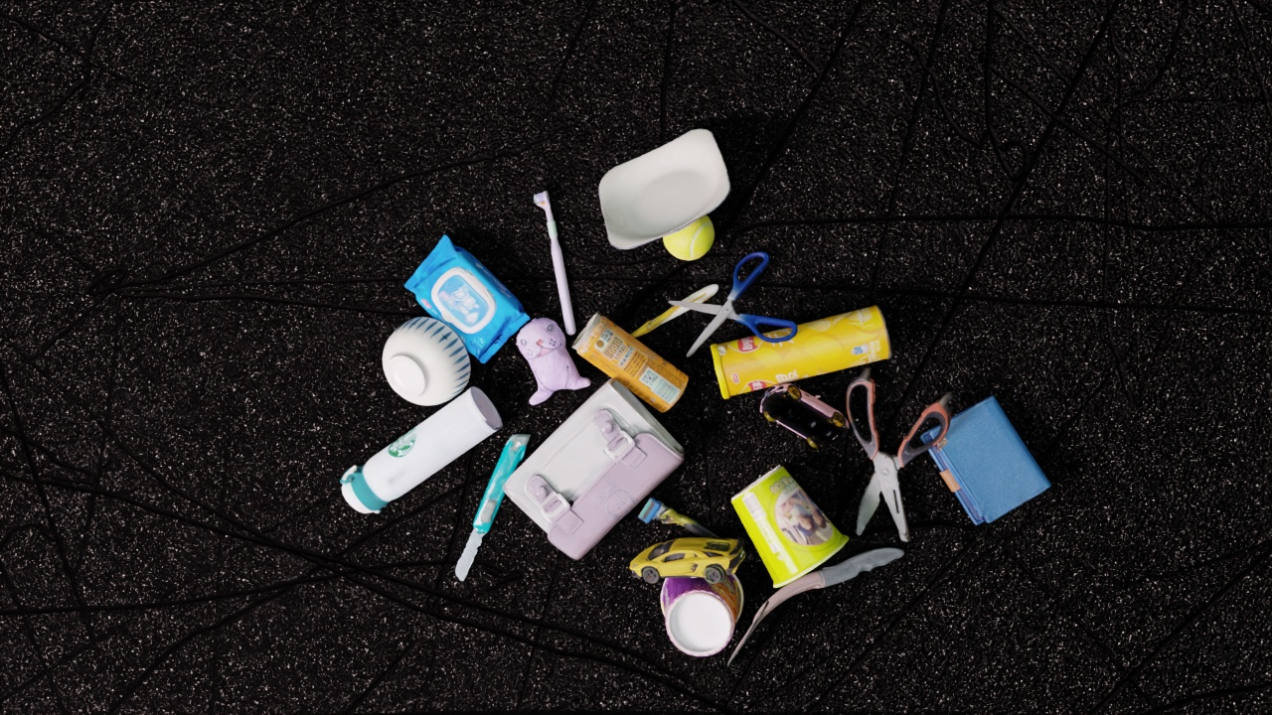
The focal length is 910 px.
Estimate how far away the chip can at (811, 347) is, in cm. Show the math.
Edge pixels: (714, 373), (886, 330)
True size across the view ≈ 22.1 cm
Size in the image = sqrt((886 - 714)^2 + (373 - 330)^2) = 177 px
Distance = focal length * true size / size in the image = 910 * 22.1 / 177 = 113.6 cm
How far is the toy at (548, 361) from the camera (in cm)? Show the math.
Edge pixels: (534, 318), (560, 390)
True size across the view ≈ 10.0 cm
Size in the image = sqrt((560 - 534)^2 + (390 - 318)^2) = 77 px
Distance = focal length * true size / size in the image = 910 * 10.0 / 77 = 118.2 cm
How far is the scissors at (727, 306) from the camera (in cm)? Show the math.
Edge pixels: (669, 303), (768, 263)
True size across the view ≈ 13.4 cm
Size in the image = sqrt((768 - 669)^2 + (303 - 263)^2) = 107 px
Distance = focal length * true size / size in the image = 910 * 13.4 / 107 = 114.0 cm
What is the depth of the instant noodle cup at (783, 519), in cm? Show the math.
Edge pixels: (755, 480), (815, 569)
True size across the view ≈ 13.4 cm
Size in the image = sqrt((815 - 755)^2 + (569 - 480)^2) = 107 px
Distance = focal length * true size / size in the image = 910 * 13.4 / 107 = 114.0 cm
